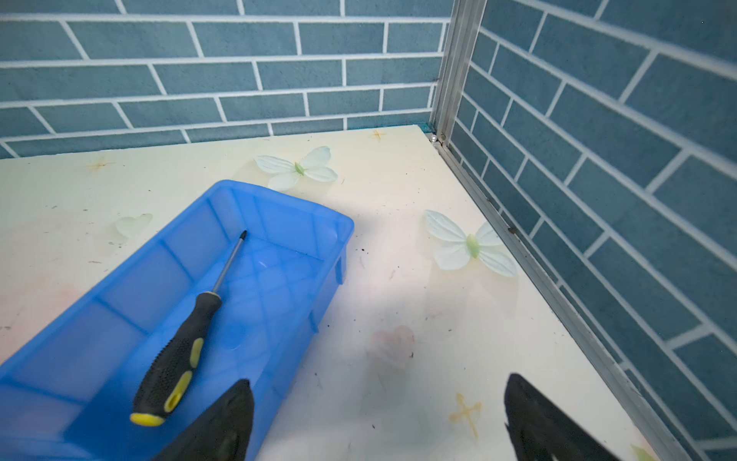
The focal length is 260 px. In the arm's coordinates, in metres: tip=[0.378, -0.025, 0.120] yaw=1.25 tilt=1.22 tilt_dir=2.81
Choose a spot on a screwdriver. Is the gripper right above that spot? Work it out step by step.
Screwdriver: pixel (167, 378)
Spot straight below the gripper: (364, 437)
Gap right in the image ~ -0.129 m
Gap up in the image ~ 0.024 m
Image right, in the arm's axes = (cos(yaw), sin(yaw)) = (cos(1.25), sin(1.25)) = (0.315, 0.949)
Image up, in the arm's axes = (-sin(yaw), cos(yaw)) = (-0.949, 0.315)
Move = gap right * image right + gap up * image up = -0.129 * (0.315, 0.949) + 0.024 * (-0.949, 0.315) = (-0.063, -0.115) m
New position = tip + move = (0.378, -0.025) + (-0.063, -0.115) = (0.315, -0.140) m
Distance to move = sqrt((-0.063)**2 + (-0.115)**2) = 0.131 m
Lined up (within 0.02 m)? 0.131 >= 0.02, so no
